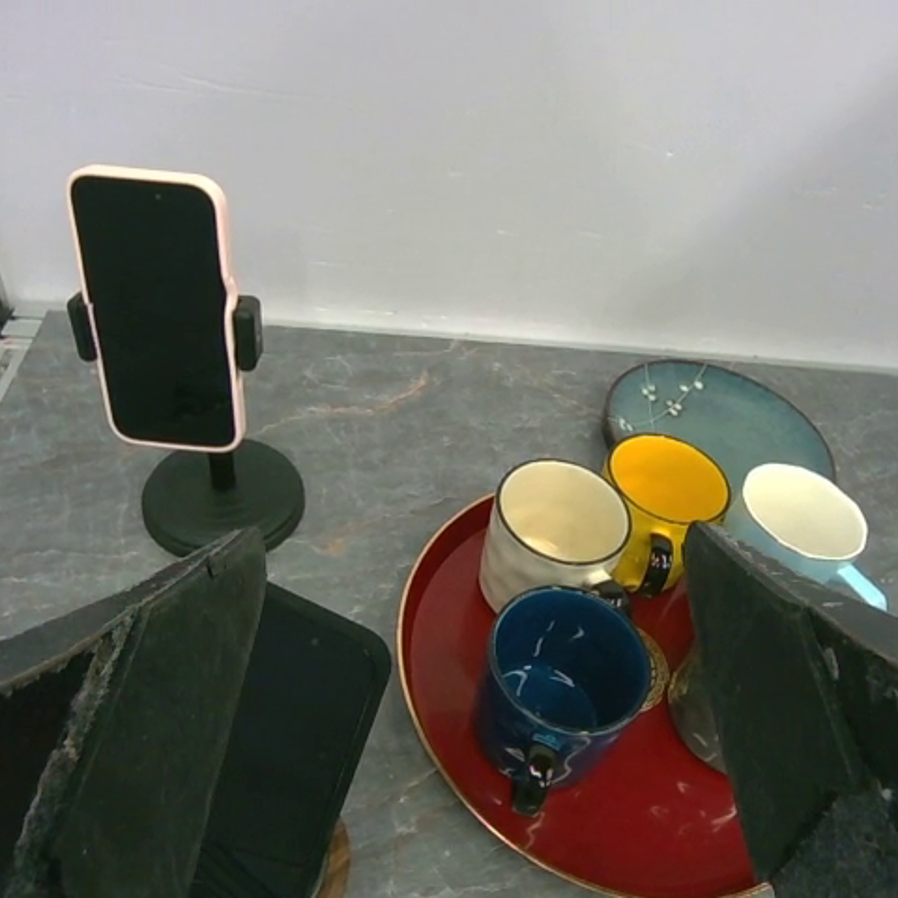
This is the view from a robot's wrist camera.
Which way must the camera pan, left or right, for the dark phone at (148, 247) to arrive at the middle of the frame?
left
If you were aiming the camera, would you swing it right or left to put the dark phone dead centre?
left
